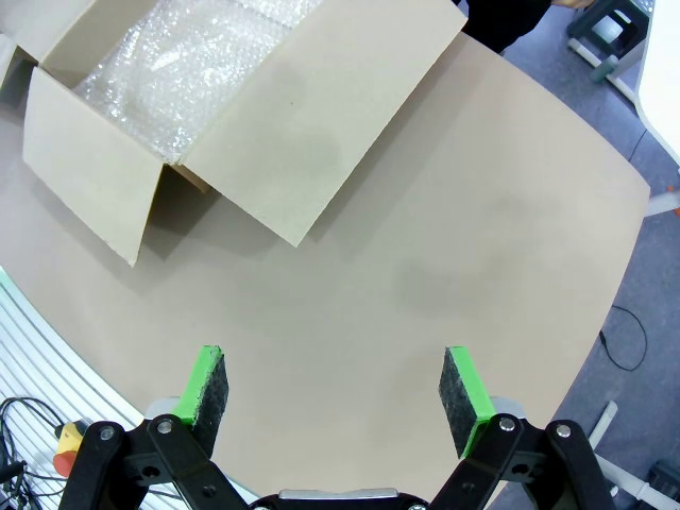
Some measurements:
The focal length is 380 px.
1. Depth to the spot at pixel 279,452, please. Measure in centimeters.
37.1 cm.
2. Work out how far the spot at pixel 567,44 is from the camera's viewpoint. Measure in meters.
1.296 m.
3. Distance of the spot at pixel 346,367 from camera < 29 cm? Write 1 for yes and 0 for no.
0
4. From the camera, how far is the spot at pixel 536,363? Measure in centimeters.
38.5 cm.
